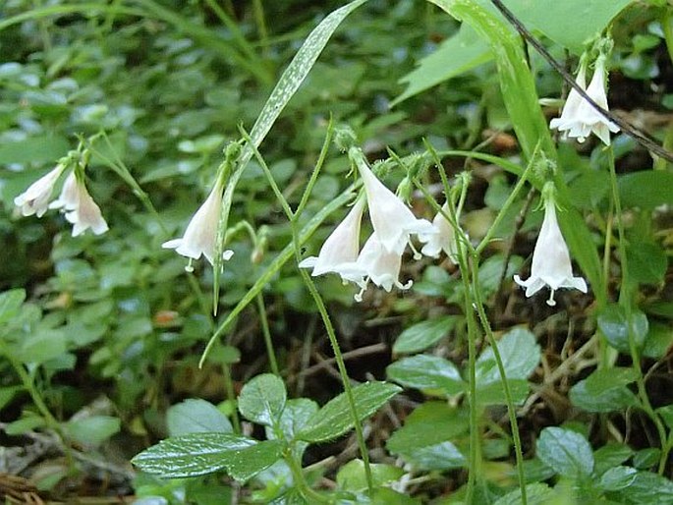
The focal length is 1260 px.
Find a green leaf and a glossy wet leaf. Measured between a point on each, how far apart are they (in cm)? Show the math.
Green leaf: at (208, 455), depth ≈ 14.4 cm
Glossy wet leaf: at (341, 411), depth ≈ 14.9 cm
Gap in the image plane ≈ 1.6 cm
Depth gap = 14.9 - 14.4 = 0.5 cm
Total distance = √(gap in the image plane² + depth gap²) = √(1.6² + 0.5²) = 1.7 cm
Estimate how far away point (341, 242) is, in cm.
14.4
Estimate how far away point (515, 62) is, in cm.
16.5
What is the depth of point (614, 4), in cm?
16.1
